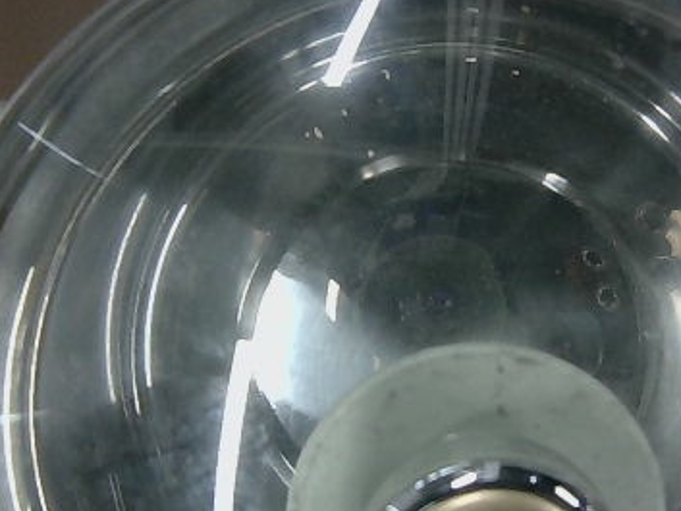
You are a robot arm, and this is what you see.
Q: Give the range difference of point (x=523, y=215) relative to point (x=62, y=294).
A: Approximately 0.04 m.
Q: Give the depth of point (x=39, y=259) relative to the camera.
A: Approximately 0.20 m.
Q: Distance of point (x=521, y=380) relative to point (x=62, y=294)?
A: Approximately 0.11 m.
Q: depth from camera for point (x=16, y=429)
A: Approximately 0.21 m.
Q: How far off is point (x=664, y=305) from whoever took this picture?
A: Approximately 0.27 m.
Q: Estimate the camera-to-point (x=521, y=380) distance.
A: Approximately 0.15 m.
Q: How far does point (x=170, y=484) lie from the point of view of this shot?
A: Approximately 0.22 m.
